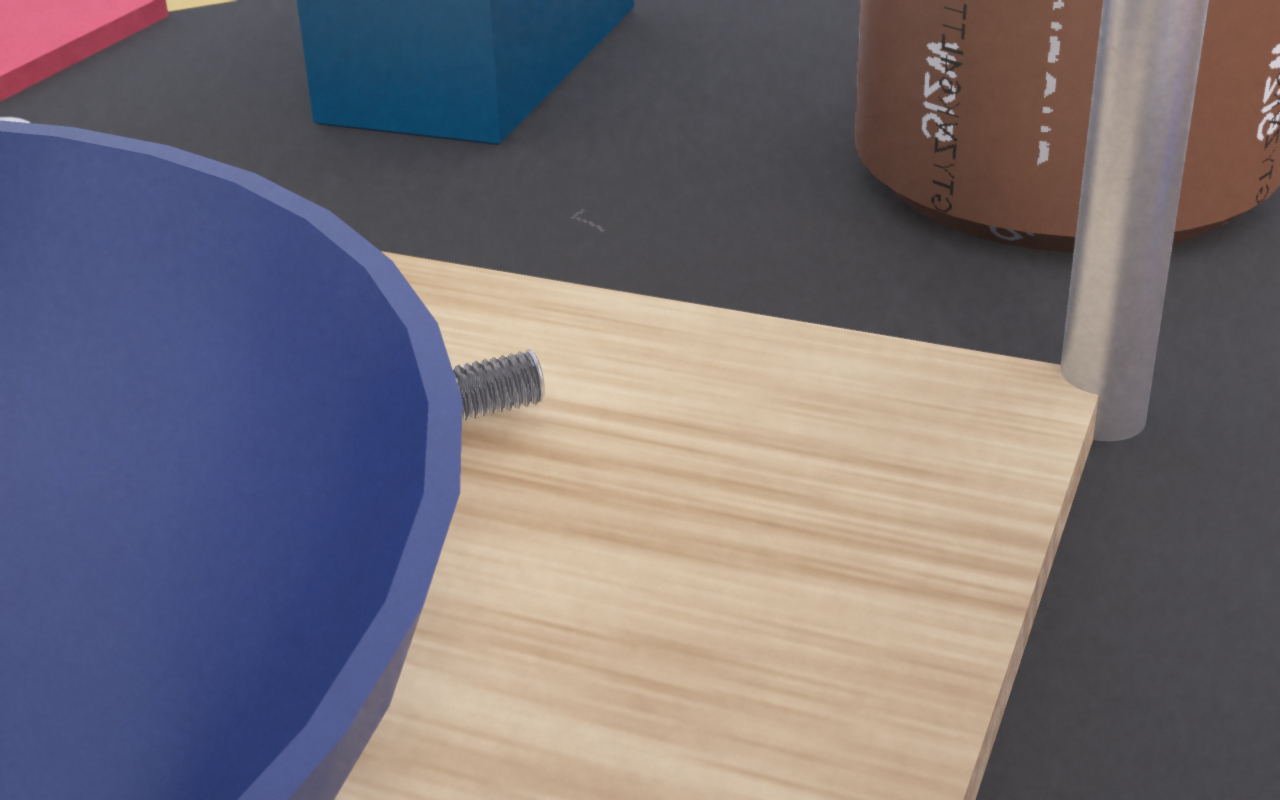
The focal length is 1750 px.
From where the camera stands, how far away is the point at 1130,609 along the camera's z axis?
21.9 cm

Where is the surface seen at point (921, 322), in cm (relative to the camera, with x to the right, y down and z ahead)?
(4.5, -1.3, 28.2)

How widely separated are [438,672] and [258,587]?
0.03m

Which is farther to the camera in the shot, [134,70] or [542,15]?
[134,70]

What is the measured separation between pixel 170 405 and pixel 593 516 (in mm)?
56

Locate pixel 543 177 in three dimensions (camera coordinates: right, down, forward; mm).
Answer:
(-18, -42, 333)

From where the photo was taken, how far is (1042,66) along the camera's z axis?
0.28m

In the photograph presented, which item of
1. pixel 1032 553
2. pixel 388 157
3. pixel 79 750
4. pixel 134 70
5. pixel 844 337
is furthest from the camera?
pixel 134 70

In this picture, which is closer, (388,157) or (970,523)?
(970,523)

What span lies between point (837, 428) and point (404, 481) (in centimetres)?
9.6

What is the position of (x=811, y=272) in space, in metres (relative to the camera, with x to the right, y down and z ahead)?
(0.029, -0.022, 0.297)

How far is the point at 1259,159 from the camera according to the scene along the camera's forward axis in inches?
11.61

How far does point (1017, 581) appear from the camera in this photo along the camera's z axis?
212 millimetres

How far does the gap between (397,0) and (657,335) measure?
0.11 m

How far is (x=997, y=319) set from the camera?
0.28m

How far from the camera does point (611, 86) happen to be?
371 mm

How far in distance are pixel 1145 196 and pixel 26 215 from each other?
143mm

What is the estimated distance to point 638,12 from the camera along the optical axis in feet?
1.35

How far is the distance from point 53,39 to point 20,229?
0.20m

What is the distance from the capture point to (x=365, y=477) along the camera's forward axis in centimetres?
17.1

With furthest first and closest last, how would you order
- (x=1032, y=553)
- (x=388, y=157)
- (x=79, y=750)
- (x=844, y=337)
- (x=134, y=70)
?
(x=134, y=70)
(x=388, y=157)
(x=844, y=337)
(x=1032, y=553)
(x=79, y=750)

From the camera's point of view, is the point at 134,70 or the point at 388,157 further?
the point at 134,70

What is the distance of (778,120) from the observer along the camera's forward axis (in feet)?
1.16
